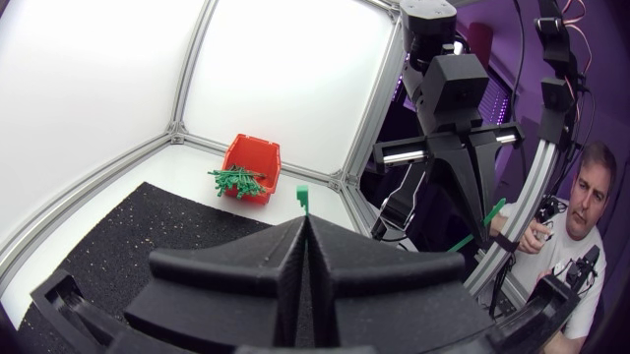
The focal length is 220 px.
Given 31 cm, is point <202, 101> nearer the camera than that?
no

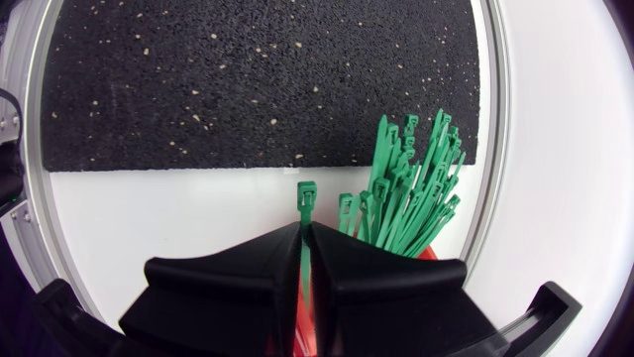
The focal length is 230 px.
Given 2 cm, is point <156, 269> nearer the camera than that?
no

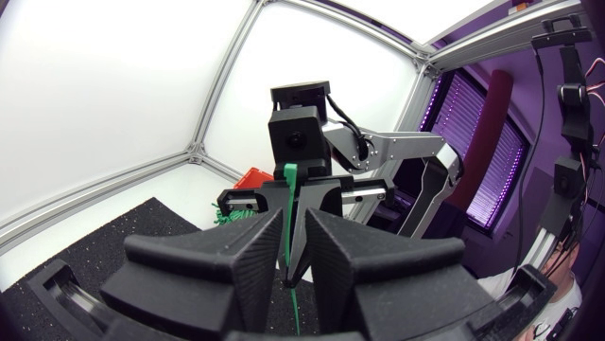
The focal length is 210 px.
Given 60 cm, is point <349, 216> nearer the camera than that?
no

